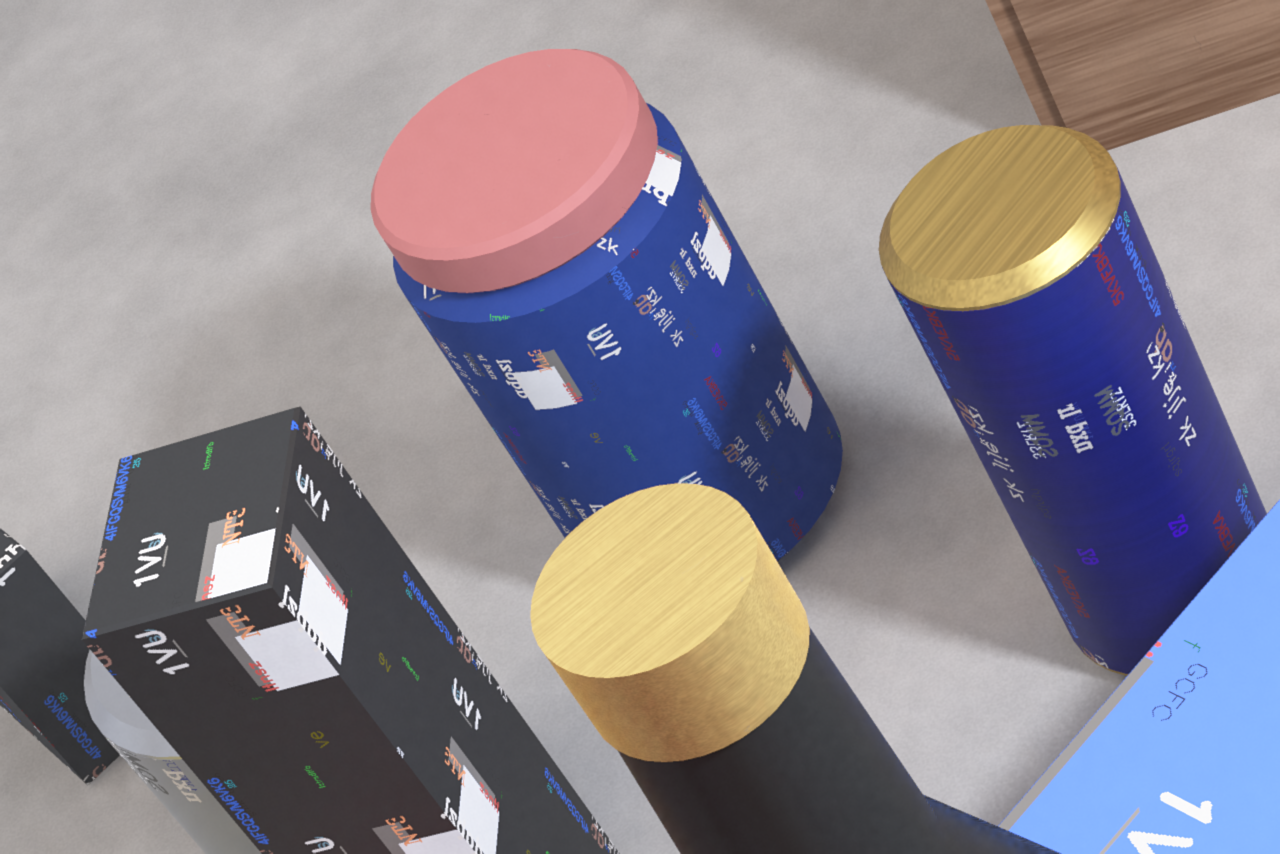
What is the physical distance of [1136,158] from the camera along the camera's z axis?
86.4 centimetres

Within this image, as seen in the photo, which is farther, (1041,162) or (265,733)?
(1041,162)

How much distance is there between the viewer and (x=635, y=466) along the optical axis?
0.78 meters

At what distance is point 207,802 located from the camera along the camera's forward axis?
0.71 meters

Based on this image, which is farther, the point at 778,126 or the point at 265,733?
the point at 778,126

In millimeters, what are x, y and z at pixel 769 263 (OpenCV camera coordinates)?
(36, -46, 898)

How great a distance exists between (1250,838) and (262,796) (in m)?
0.19

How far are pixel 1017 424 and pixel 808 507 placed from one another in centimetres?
13.7

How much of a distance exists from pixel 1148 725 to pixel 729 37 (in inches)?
15.49

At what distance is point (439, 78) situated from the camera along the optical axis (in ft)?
3.37

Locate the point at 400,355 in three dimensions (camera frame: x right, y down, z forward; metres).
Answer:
(-0.070, -0.021, 0.939)

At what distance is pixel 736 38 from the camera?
3.201ft

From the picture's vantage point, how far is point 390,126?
1.02 meters

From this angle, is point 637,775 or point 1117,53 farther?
point 1117,53

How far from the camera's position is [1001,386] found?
2.203 feet

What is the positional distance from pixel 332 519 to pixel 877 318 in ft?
0.94

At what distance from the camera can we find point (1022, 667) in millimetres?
760
